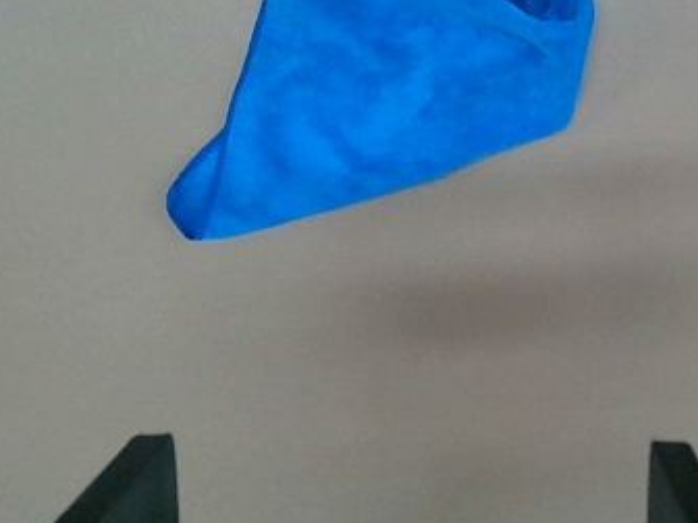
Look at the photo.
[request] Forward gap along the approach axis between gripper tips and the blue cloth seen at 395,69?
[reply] 14.7 in
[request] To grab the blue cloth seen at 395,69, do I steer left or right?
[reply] left
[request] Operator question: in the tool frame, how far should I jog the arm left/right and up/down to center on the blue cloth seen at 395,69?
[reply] left by 1.4 in and up by 3.1 in
